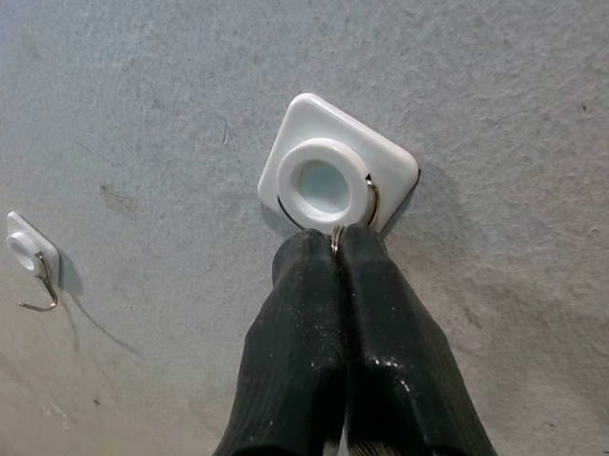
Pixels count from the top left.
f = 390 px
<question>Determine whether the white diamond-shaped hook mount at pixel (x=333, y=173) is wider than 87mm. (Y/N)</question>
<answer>N</answer>
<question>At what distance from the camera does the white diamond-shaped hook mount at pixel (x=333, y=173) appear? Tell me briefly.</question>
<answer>Its depth is about 108mm.</answer>
